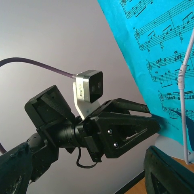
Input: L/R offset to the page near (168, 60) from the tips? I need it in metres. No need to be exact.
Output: 0.07 metres to the right
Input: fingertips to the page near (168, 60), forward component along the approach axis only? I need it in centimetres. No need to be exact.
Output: Around 8 centimetres
